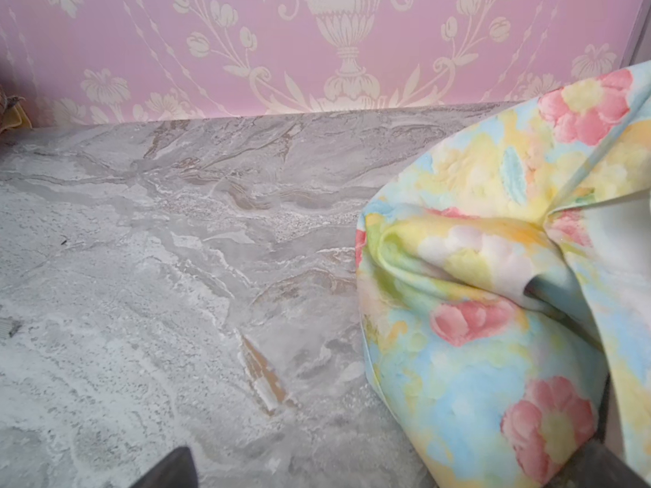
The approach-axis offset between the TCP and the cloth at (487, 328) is 71 mm.
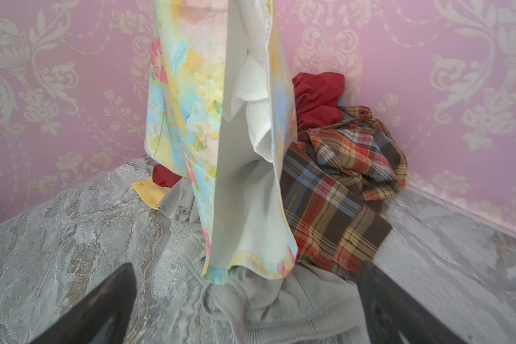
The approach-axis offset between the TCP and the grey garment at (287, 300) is 107 mm.
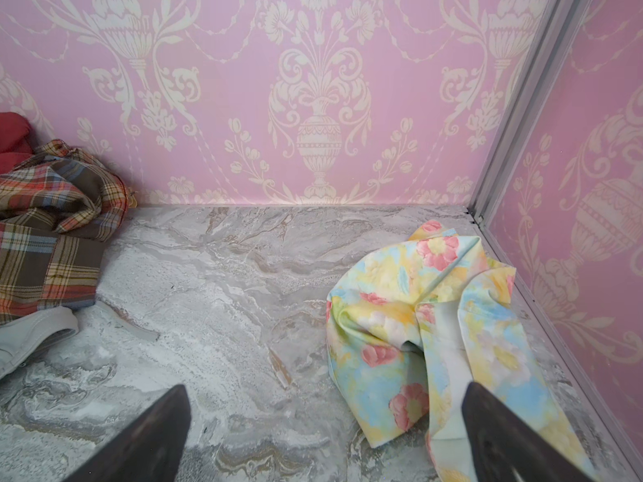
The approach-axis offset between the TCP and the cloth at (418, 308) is 173 mm.
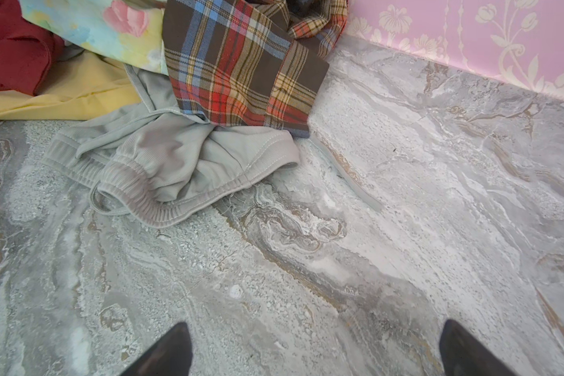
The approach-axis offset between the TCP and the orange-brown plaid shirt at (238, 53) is 242 mm.
